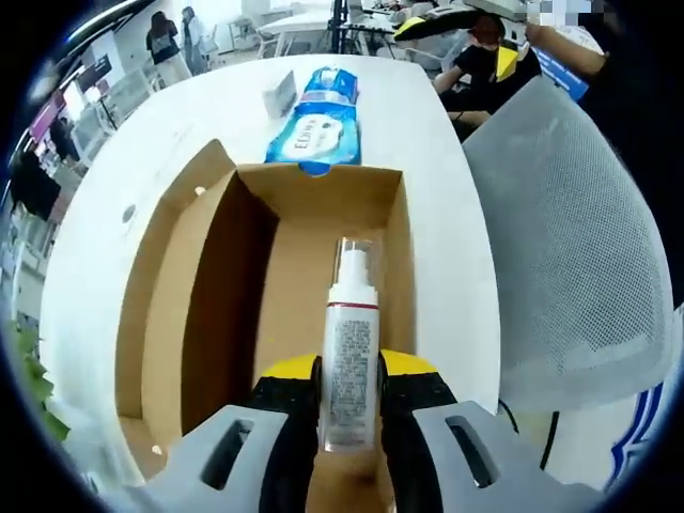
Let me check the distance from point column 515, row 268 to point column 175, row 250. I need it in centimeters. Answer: 40.9 cm
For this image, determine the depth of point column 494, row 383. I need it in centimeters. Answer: 19.1 cm
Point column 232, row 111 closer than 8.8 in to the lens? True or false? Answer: false
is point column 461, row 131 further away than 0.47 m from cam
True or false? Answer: true
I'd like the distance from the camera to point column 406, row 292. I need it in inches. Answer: 5.9 in
